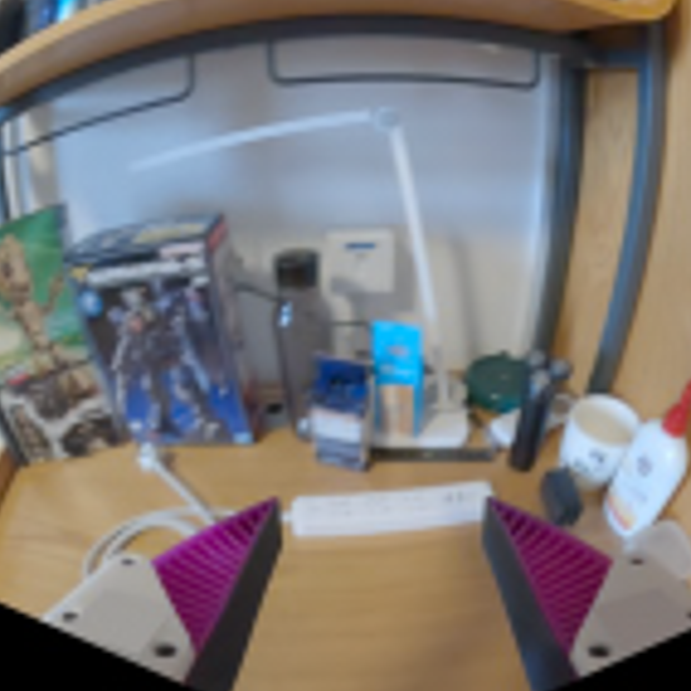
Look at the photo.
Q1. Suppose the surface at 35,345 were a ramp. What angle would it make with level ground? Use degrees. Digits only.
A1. 84

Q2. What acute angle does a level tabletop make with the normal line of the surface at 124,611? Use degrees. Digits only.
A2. 60

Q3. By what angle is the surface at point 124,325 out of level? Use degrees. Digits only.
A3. 87

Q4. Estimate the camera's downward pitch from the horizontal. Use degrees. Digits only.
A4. 32

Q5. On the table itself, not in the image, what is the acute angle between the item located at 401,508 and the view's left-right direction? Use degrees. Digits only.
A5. 1

